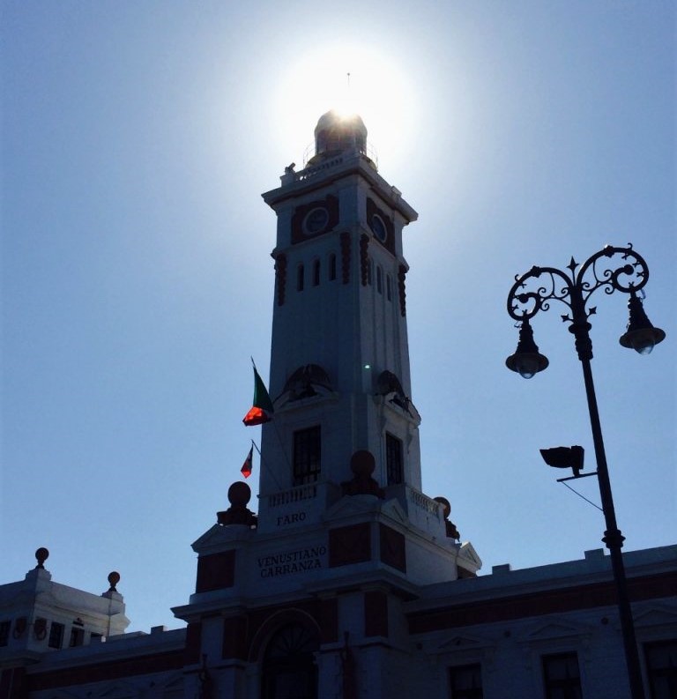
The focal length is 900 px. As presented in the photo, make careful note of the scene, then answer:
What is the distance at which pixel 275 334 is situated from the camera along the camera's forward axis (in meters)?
41.2

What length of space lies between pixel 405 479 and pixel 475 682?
31.7 feet

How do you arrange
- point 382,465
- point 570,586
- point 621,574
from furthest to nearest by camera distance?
1. point 382,465
2. point 570,586
3. point 621,574

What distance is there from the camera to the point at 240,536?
35188mm

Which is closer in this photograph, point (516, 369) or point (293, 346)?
point (516, 369)

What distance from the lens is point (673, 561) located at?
28.5 m

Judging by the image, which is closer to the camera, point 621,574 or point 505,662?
point 621,574

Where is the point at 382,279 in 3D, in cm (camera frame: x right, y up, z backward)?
(204, 326, -4231)

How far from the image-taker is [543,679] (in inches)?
1156

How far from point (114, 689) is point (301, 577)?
11797mm

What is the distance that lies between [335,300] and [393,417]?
5915 mm

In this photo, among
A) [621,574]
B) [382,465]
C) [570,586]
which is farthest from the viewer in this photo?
[382,465]

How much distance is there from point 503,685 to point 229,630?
10.3 metres

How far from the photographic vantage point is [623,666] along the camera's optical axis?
91.9 ft

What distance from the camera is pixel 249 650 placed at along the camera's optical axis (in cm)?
3334

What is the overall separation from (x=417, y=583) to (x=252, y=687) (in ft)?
23.4

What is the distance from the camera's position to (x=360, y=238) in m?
41.0

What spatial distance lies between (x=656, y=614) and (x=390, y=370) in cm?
1564

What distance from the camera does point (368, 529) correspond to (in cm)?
3272

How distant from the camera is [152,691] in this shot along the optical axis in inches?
1489

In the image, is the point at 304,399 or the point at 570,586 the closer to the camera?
the point at 570,586

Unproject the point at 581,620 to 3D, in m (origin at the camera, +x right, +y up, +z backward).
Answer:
(7.93, -8.84, -29.50)

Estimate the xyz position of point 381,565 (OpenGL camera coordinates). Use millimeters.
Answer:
(1501, -7585, -31719)
